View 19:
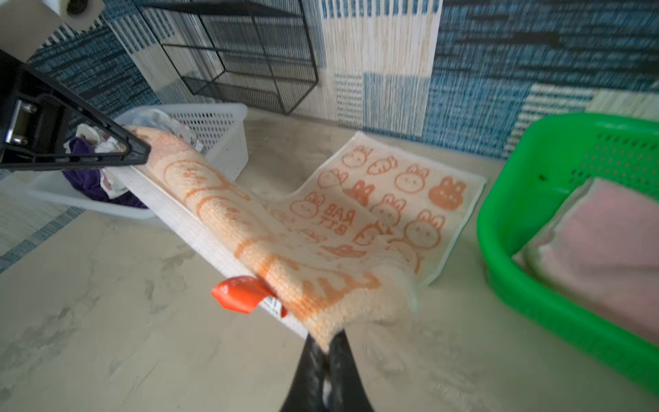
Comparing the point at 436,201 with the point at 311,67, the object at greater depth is the point at 311,67.
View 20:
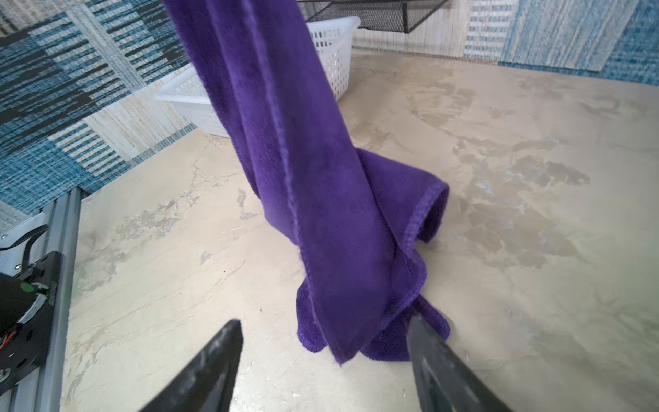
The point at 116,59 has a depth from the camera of 48.2 centimeters.
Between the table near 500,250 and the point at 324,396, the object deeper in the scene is the table near 500,250.
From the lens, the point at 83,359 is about 25.3 centimeters away.
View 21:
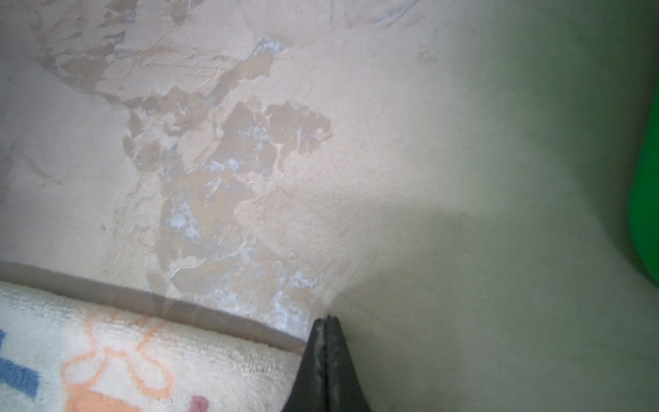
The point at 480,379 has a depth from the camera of 8.6 centimeters.
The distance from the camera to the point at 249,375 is 9.8 centimeters.
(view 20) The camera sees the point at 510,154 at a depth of 27.0 centimeters.
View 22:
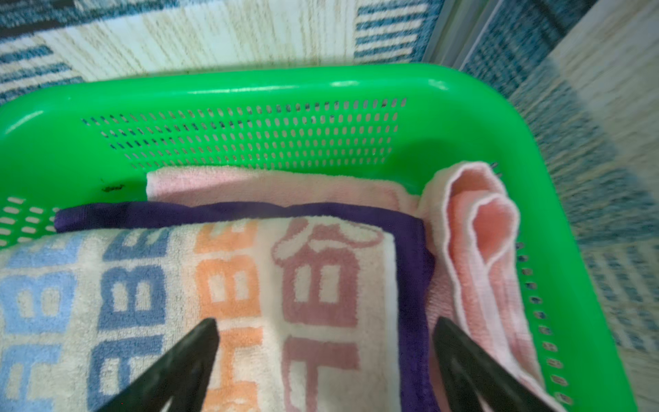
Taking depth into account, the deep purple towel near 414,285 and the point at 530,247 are 6.8 centimeters apart.
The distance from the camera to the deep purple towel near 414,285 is 14.4 centimeters.
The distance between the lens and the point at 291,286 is 12.7 centimeters.
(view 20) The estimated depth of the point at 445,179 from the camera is 27.4 centimeters.
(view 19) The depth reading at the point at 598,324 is 15.9 centimeters.
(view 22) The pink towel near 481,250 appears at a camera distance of 13.2 centimeters.
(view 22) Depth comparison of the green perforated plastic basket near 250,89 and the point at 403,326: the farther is the green perforated plastic basket near 250,89.
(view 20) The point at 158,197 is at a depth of 41.6 centimeters.
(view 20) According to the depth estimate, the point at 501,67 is 38.1 centimeters from the camera.
